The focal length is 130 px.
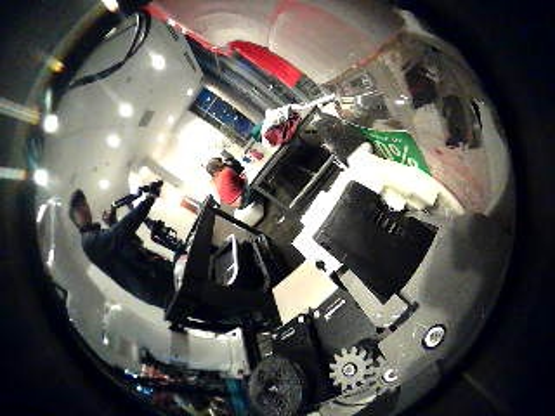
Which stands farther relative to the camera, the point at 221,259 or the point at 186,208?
the point at 186,208

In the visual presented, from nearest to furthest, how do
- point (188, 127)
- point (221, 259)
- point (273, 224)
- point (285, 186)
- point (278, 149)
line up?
point (221, 259)
point (278, 149)
point (273, 224)
point (285, 186)
point (188, 127)

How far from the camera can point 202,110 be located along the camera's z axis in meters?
4.602

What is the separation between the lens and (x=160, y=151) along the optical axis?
4.455m

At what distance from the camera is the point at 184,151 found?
4920 millimetres

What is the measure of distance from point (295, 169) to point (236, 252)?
1644mm

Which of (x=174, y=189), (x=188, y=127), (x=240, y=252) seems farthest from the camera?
(x=174, y=189)

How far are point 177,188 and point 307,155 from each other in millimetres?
6267

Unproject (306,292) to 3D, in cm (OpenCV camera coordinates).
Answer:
(6.8, 19.5, 26.0)

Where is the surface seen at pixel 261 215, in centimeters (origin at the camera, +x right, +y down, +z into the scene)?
(-22.0, 14.9, 191.7)

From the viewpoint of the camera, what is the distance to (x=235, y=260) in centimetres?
64.8

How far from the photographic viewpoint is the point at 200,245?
1.926 feet

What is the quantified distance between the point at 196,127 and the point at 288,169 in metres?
5.295

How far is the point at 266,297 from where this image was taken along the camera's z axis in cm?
55.3

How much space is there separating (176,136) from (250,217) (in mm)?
5837

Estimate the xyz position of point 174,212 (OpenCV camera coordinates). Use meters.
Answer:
(-4.900, 0.323, 5.359)

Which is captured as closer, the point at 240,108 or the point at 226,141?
the point at 240,108

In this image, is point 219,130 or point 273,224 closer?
point 273,224

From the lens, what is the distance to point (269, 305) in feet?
1.764

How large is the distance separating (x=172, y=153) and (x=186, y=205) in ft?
8.407

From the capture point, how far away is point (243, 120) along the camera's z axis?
5269 mm

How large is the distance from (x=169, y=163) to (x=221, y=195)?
543.2 centimetres

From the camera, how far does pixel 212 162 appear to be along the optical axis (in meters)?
1.771
